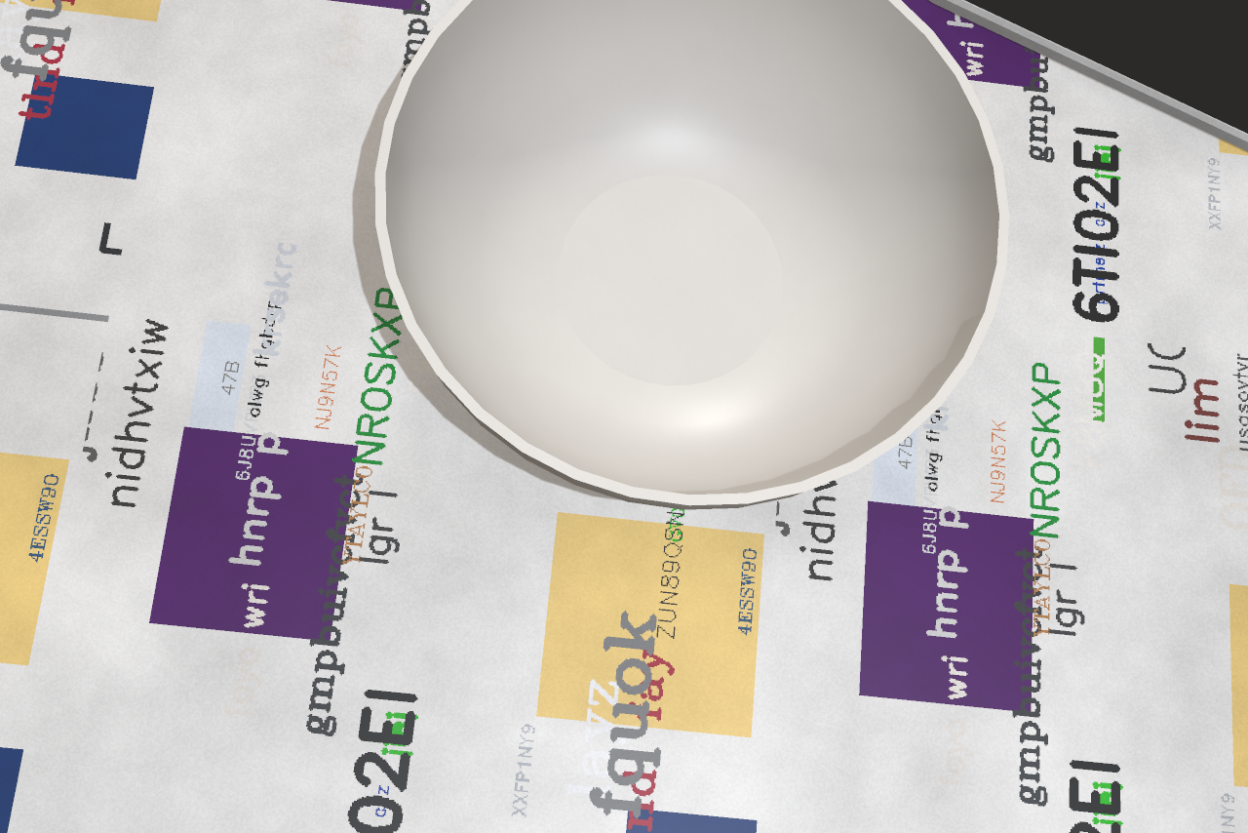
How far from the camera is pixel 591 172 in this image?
522mm

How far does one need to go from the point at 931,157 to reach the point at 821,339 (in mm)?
67

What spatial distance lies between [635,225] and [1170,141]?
0.193 m

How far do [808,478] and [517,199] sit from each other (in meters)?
0.139

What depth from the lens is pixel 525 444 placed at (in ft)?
1.403

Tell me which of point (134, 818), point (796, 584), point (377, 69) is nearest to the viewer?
point (134, 818)

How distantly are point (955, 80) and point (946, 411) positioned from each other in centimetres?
10.8

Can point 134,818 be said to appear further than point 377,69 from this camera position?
No

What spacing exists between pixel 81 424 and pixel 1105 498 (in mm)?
326

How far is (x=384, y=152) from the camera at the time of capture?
449 millimetres

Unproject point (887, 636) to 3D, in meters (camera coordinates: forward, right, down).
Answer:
(0.492, 0.082, 0.069)

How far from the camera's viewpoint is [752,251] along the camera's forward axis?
20.51 inches

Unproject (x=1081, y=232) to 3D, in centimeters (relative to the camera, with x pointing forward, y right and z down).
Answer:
(53.8, 15.6, -6.3)

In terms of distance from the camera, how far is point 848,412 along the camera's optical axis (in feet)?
1.584

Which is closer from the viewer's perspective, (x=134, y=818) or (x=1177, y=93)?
(x=134, y=818)

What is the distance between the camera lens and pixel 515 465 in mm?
497

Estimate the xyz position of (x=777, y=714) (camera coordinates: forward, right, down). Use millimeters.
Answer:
(482, 47, 91)

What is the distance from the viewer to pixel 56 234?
506 millimetres

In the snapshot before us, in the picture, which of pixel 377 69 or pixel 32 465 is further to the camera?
pixel 377 69

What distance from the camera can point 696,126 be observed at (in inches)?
20.73

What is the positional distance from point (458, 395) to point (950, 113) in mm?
176

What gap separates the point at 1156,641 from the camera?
1.637ft

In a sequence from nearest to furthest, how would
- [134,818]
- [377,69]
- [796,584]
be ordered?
[134,818] → [796,584] → [377,69]
